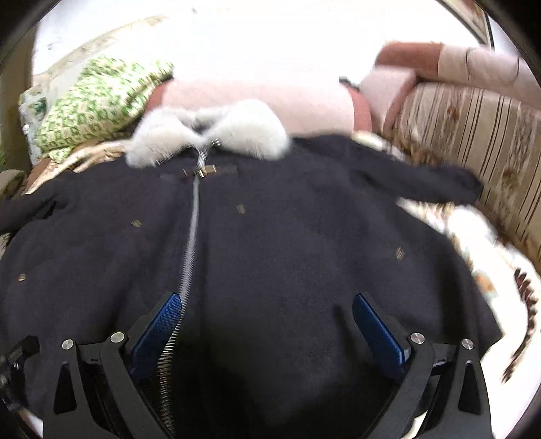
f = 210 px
Operator: distance the pink bolster at pixel (x=315, y=109) and pixel (x=149, y=101)
In inches, please. Number only.
Robot: 21.4
Operator: depth of the pink bolster at pixel (x=315, y=109)
In inches, please. Number only.
Robot: 22.3
Operator: What's the distance to pixel (x=149, y=101) from the camera position? In inches, please. Number only.
Robot: 19.5
Operator: what is distance of pixel (x=212, y=82) to the camera
In inches, please. Number only.
Robot: 20.5
